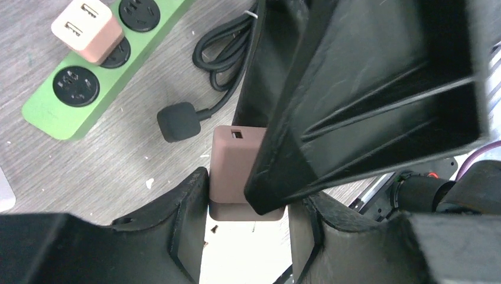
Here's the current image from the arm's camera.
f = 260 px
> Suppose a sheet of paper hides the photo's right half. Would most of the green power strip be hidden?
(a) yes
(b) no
(b) no
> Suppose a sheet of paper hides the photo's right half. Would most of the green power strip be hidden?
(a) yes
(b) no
(b) no
